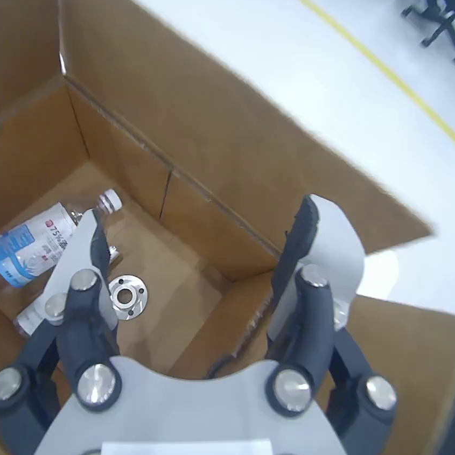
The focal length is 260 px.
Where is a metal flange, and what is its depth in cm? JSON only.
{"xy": [127, 296], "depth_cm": 34.4}
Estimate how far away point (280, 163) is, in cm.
15.7
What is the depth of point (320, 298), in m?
0.07
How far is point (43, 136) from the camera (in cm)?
28.7
